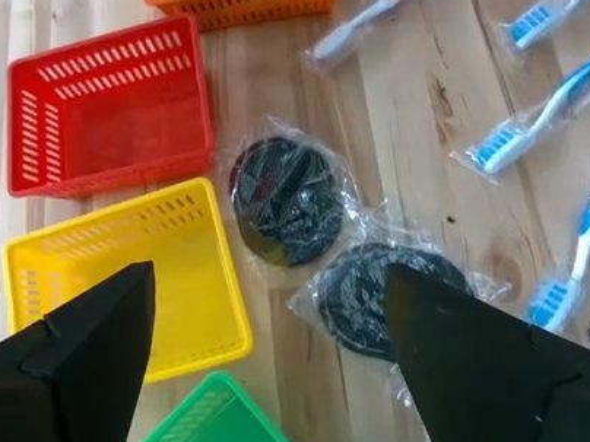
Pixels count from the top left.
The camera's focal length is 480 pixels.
1. If the image were mistakenly rotated a full 360 degrees, which side of centre would the red basket @ 110,120 land on, left or right?
left
2. Ignoring the half of the frame that the red basket @ 110,120 is in, which half remains to look at, right or left?
right
3. Of the two upright gridlines in a rule-of-thirds overlay, which one, right or left, is closer to the yellow basket @ 161,228?
left
